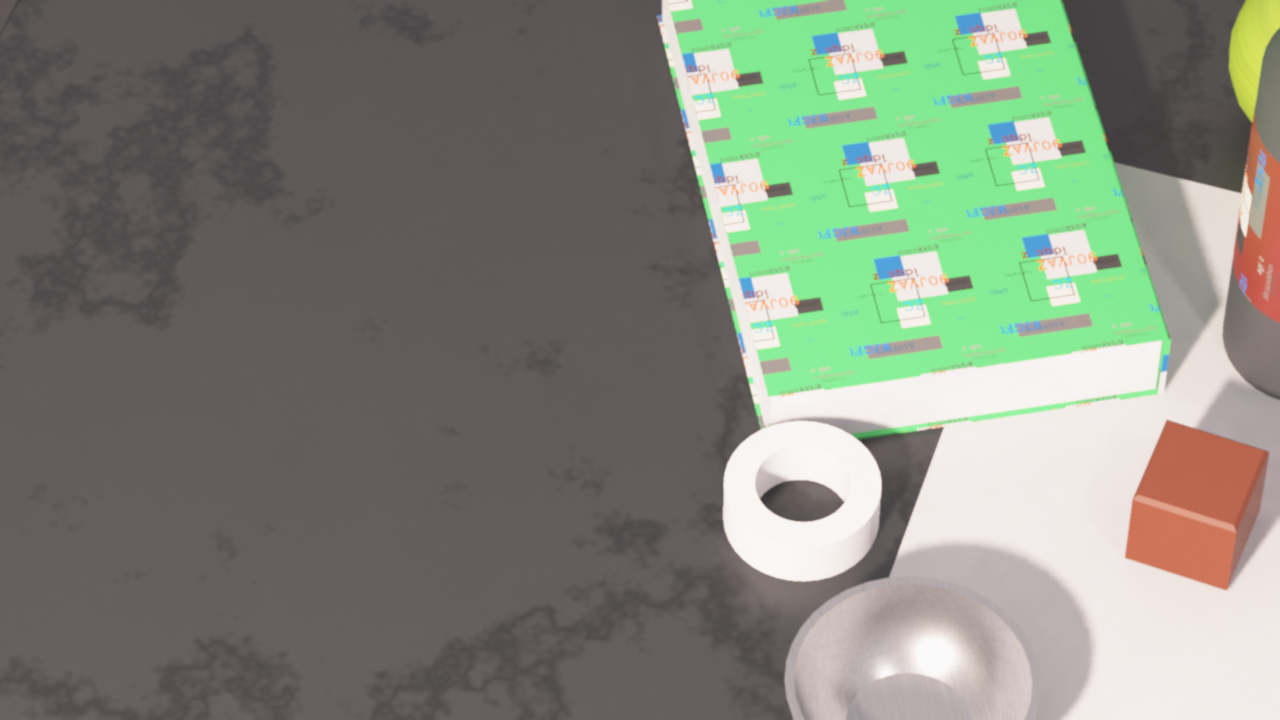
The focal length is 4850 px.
How far does the block at pixel column 1196, row 504 lie from the point of view of this shot? -> Approx. 1.59 metres
Distance of the point at column 903, row 669 from the lens? -> Approx. 1.59 metres
distance from camera to the point at column 811, row 357? -> Approx. 1.63 metres
From the camera's point of view, is the point at column 447, row 172 more than 2.5 metres away? (yes/no) -> No
Estimate the camera's range to the point at column 91, row 494. -> Approx. 1.64 metres
Estimate the distance from the camera to the point at column 876, row 141. -> Approx. 1.69 metres
